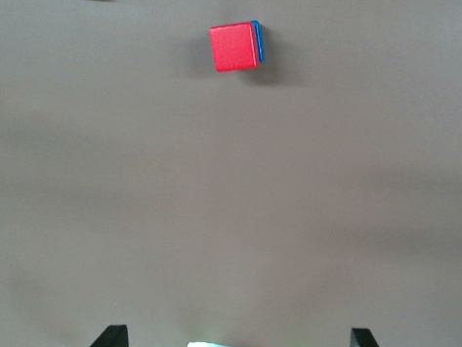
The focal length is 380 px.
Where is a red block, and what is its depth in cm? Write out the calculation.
Location: (233, 41)
Edge pixels: (212, 50), (257, 44)
Size in the image = √((257 − 212)² + (50 − 44)²) = 45 px
Real size ≈ 5.5 cm
Distance = focal length × real size ÷ size in the image = 380 × 5.5 ÷ 45 = 46.4 cm
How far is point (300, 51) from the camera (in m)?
0.519
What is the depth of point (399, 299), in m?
0.646
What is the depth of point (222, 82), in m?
0.539
